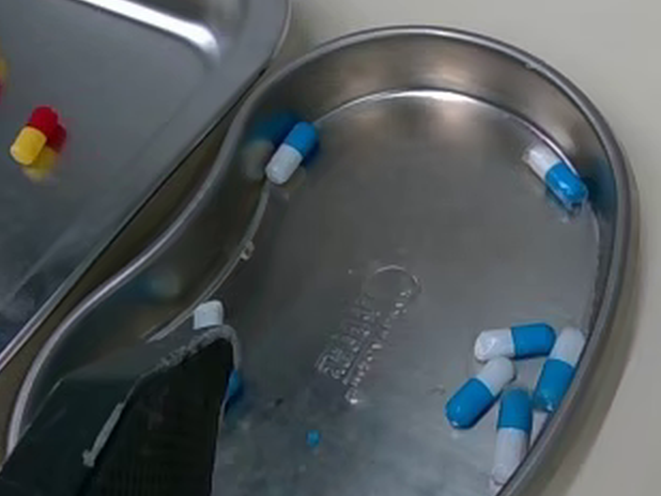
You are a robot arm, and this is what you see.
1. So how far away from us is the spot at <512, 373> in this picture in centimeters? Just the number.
19.6
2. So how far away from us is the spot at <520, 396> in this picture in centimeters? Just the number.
19.0
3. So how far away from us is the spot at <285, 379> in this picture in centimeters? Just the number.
20.8
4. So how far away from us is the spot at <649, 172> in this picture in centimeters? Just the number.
22.5
